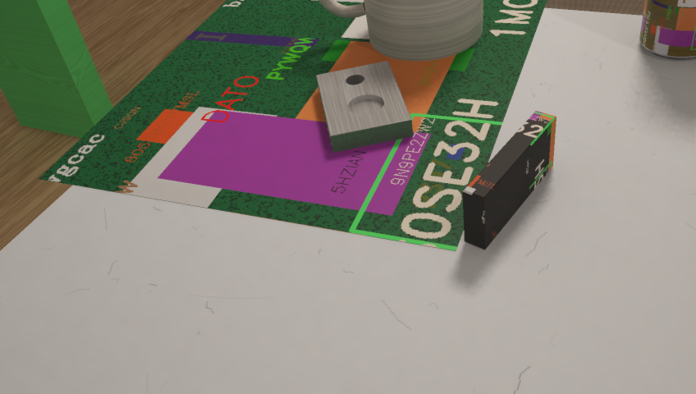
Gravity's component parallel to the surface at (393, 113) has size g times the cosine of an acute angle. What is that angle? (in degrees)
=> 90 degrees
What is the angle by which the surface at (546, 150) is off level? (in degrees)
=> 90 degrees
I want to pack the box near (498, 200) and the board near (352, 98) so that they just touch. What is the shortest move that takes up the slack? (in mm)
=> 81 millimetres
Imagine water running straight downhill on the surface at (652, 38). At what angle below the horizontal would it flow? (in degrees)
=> 90 degrees
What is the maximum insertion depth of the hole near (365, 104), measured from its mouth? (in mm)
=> 4 millimetres
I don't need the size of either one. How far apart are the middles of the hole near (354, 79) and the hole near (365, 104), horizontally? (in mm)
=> 35 millimetres
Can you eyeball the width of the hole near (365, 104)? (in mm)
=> 26 millimetres
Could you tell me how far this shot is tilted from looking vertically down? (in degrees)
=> 50 degrees
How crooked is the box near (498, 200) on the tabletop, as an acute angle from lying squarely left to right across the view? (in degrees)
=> 52 degrees
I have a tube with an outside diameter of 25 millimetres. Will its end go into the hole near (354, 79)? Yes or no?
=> no
